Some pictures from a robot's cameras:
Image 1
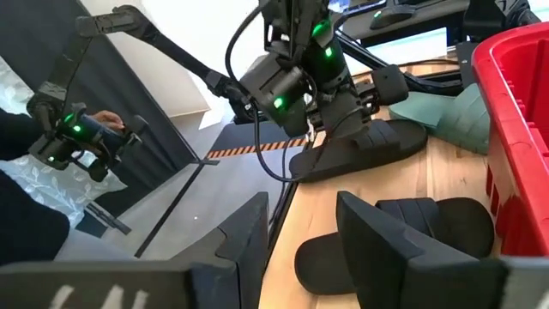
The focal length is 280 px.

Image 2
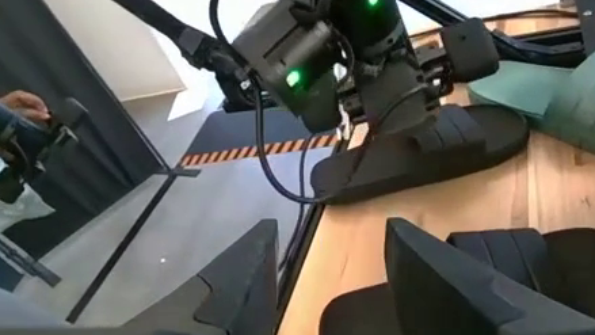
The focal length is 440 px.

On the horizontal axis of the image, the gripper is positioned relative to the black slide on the left.
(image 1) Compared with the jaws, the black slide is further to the right in the image.
